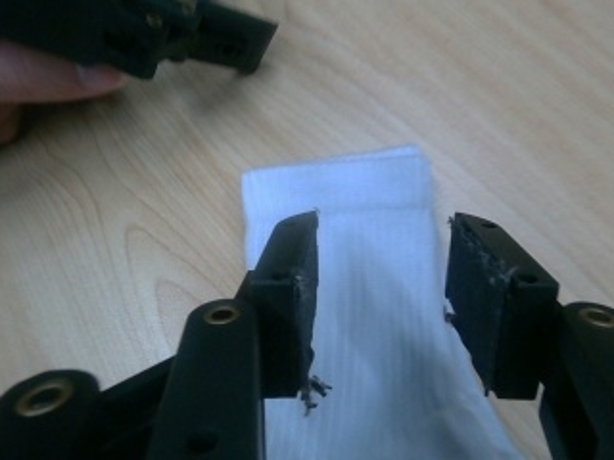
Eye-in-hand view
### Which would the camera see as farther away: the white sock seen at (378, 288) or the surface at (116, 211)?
The surface at (116, 211)

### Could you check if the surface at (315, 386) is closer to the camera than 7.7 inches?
Yes

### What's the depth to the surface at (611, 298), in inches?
5.5 inches

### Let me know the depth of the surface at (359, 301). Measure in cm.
15.0 centimetres

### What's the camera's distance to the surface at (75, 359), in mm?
157 millimetres

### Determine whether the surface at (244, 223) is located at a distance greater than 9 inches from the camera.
No

